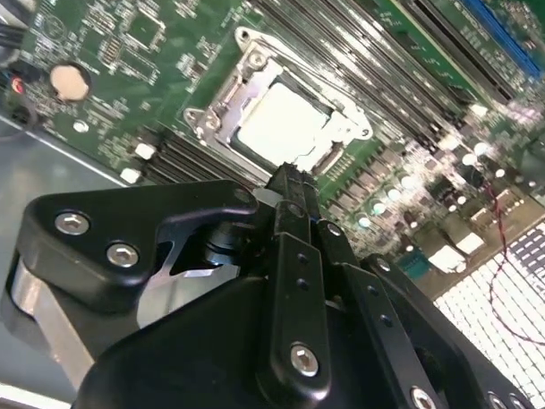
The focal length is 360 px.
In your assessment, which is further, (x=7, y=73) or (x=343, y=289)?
(x=7, y=73)

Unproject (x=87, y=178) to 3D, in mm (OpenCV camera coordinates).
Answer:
(-115, -16, 217)

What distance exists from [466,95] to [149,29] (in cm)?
17.8

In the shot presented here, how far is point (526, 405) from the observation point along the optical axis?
3.18 inches

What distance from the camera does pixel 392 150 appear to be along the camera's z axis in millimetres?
232

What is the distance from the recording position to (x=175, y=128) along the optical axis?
0.221 m

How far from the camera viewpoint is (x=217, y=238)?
107mm

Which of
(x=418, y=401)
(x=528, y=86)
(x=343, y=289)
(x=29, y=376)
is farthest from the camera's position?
(x=528, y=86)

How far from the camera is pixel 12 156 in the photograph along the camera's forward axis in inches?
7.53

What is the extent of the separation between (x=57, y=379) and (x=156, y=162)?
13.6 centimetres

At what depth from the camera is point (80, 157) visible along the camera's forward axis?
0.737ft

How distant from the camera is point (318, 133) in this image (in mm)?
219

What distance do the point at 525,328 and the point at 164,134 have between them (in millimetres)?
239

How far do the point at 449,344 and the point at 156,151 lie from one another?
0.184m

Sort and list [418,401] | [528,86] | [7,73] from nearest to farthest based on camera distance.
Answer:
[418,401] < [7,73] < [528,86]

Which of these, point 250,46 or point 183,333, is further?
point 250,46

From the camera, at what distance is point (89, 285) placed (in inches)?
2.55

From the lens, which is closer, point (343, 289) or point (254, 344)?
point (254, 344)

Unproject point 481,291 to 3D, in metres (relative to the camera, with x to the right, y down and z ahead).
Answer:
(0.138, 0.057, 0.233)

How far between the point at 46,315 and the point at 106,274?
0.017 meters

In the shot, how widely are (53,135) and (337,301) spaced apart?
211 mm

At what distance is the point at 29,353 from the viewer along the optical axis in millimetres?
125

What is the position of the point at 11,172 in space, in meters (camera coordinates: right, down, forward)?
(-0.138, -0.017, 0.183)
